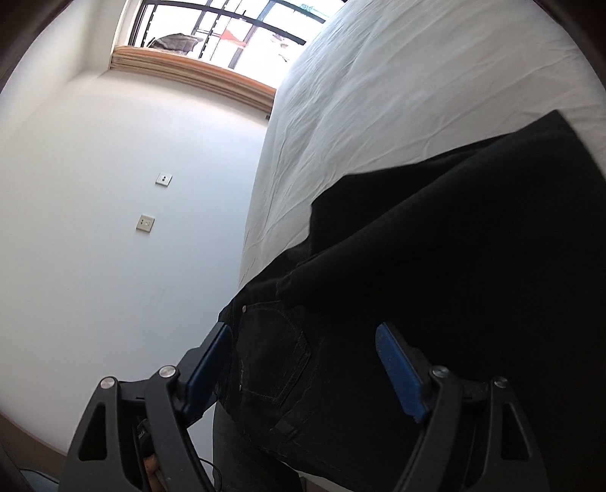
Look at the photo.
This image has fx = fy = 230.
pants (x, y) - <435, 284>
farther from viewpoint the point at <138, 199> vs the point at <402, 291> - the point at <138, 199>
